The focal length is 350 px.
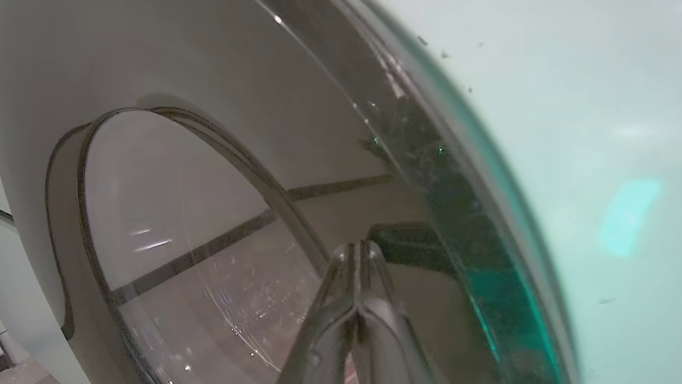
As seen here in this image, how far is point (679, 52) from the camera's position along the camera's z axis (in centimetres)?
8.8

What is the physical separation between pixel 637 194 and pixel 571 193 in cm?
1.7

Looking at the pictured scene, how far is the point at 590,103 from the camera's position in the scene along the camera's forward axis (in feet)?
0.329

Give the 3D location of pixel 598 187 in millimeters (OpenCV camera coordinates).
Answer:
(80, -1, 103)

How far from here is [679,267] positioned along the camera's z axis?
0.310ft

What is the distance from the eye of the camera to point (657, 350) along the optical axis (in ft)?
0.334

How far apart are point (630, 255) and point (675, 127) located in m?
0.040

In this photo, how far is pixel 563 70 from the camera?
10.1 cm

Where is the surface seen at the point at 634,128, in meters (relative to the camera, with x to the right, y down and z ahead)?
(0.086, -0.018, 0.096)

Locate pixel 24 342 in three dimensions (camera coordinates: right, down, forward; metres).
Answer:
(-0.692, 0.328, 0.741)

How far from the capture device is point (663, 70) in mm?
91

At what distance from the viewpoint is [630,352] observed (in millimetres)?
107

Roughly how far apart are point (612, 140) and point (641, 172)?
12 mm

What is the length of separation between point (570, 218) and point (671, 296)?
36 mm

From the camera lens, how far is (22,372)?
0.869m

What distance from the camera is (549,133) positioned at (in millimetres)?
106
